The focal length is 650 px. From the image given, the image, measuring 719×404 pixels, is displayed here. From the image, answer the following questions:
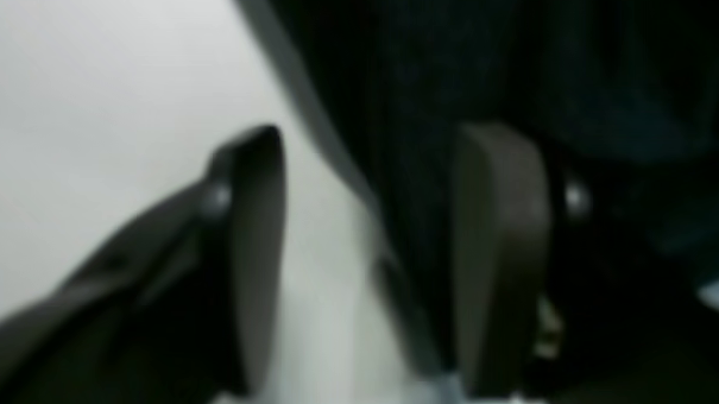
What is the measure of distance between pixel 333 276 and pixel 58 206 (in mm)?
60

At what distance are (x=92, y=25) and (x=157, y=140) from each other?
2.9cm

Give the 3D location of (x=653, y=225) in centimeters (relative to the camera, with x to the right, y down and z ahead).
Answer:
(6.8, 0.5, 14.7)

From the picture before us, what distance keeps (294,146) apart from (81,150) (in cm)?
4.5

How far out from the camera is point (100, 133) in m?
0.140

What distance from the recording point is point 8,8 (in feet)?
0.460

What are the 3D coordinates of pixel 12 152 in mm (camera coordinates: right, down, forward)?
(-73, -10, 137)

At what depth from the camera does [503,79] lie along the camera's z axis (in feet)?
0.475

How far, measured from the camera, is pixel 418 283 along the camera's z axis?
0.472 ft

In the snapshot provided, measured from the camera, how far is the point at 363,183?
0.475 feet

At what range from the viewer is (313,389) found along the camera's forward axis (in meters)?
0.142

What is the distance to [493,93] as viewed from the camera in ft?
0.472

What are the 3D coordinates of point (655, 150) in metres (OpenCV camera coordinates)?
(0.069, -0.012, 0.149)

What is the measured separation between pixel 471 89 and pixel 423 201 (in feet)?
0.089

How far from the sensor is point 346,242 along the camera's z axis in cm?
14.5

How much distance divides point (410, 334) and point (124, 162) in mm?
73

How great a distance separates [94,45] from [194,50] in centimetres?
2.1

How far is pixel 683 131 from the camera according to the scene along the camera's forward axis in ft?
0.493
